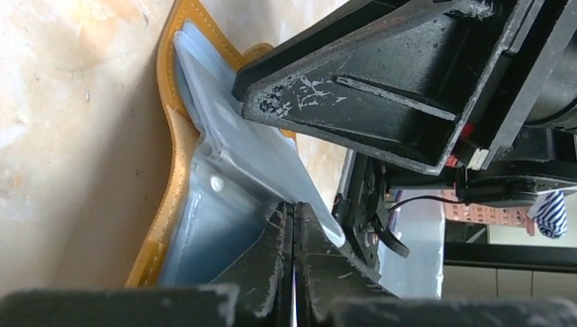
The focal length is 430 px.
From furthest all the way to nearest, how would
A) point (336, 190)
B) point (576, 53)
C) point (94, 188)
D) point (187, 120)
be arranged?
1. point (336, 190)
2. point (576, 53)
3. point (187, 120)
4. point (94, 188)

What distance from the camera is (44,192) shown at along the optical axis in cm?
10.8

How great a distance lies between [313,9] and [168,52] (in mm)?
154

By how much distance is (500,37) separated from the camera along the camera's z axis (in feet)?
0.475

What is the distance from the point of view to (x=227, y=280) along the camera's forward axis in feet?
0.261

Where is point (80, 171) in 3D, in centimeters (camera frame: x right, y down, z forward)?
(-5.7, 0.2, 11.7)

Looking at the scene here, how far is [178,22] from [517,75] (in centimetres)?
12.6

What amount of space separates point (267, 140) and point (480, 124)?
0.087 metres

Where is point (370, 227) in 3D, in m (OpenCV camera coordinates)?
(0.066, 0.051, 0.345)

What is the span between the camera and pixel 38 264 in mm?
106

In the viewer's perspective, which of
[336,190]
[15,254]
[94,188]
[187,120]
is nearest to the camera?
[15,254]

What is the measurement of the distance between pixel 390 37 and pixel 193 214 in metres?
0.088

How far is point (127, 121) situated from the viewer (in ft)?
0.435

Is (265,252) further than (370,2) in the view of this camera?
No

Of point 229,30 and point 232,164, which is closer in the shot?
point 232,164

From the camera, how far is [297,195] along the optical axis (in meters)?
0.160

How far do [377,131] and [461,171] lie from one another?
0.198 meters

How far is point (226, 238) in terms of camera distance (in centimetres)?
13.0

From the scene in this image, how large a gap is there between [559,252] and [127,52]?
4.227 meters

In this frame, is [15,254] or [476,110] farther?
[476,110]

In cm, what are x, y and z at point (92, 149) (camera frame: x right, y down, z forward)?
(-5.5, -0.4, 12.1)

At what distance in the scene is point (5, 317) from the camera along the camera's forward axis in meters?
0.033

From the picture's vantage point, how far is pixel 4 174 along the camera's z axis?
0.099 metres
